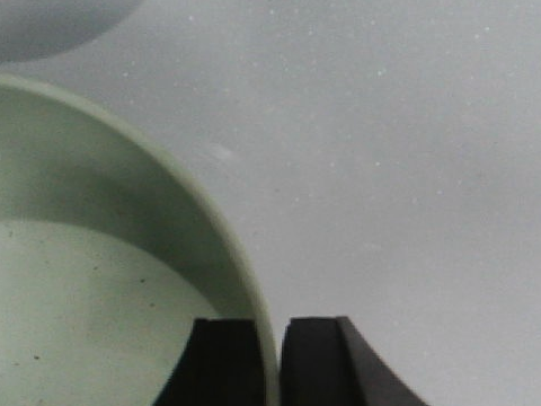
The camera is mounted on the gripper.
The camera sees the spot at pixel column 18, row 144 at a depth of 143 mm.
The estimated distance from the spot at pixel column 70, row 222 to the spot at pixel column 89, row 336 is 35 mm.
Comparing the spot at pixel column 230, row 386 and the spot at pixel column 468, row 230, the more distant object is the spot at pixel column 468, row 230.
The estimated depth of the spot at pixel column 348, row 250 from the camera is 170 mm.
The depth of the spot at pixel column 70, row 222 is 161 mm.
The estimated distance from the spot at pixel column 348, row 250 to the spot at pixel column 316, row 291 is 16 mm.
